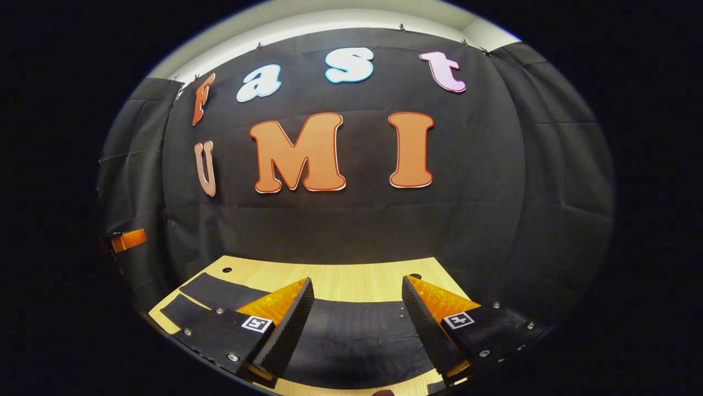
Between point <418, 175> and the wooden bench at <357, 278>, how far is it?
(a) 54 millimetres
(b) 468 millimetres
(c) 111 millimetres
(d) 228 millimetres
(b)
Between point <226, 128> and point <312, 208>, how far is it?
(a) 302 millimetres
(b) 518 millimetres
(b)
Between point <275, 193> and point <360, 153>, how far is it?
(a) 340 millimetres
(b) 84 millimetres
(c) 169 millimetres
(d) 684 millimetres
(a)
Between point <363, 259> and point <474, 261>, how far is it?
(a) 181 millimetres
(b) 305 millimetres
(c) 512 millimetres
(c)
Of point <226, 128> and point <474, 261>, which has the smaller depth?
(a) point <226, 128>
(b) point <474, 261>
(a)
depth of point <360, 153>
(a) 892 millimetres
(b) 548 millimetres
(b)
Depth reading at point <312, 208>?
(a) 1524 millimetres
(b) 967 millimetres
(c) 614 millimetres
(d) 2401 millimetres
(c)
